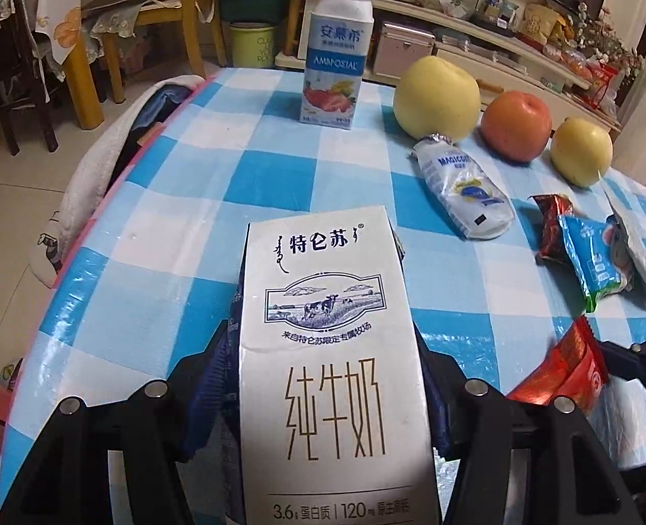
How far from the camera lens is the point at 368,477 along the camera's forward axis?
0.069 metres

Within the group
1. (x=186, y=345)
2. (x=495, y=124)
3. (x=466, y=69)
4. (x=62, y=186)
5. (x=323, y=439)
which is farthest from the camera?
(x=466, y=69)

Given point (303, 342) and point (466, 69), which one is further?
point (466, 69)

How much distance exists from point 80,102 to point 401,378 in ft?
4.487

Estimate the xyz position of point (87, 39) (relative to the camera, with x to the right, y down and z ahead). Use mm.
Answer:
(-905, -832, 720)

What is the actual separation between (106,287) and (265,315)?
10.8 cm

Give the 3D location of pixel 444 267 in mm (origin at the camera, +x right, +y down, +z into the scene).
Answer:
(73, 3, 180)

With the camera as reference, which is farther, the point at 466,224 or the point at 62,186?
the point at 62,186

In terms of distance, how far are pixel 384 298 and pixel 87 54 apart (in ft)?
4.525

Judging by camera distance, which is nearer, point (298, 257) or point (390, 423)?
point (390, 423)

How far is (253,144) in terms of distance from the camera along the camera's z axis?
226 millimetres

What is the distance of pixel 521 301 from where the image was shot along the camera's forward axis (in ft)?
0.568

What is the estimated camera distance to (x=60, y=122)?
3.146ft

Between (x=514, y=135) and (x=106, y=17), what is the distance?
53.39 inches

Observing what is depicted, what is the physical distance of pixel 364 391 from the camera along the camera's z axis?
0.082 meters

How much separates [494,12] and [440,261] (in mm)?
1552

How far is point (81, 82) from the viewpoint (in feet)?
2.531

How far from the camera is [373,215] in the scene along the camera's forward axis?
0.373 ft

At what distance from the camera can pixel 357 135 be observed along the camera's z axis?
9.84 inches

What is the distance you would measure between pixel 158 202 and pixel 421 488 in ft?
0.649

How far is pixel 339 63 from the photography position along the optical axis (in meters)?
0.206

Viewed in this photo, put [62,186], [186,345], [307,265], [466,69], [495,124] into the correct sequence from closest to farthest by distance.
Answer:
[307,265]
[186,345]
[495,124]
[62,186]
[466,69]

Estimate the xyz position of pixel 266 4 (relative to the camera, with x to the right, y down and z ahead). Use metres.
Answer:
(-0.233, -1.056, 0.972)
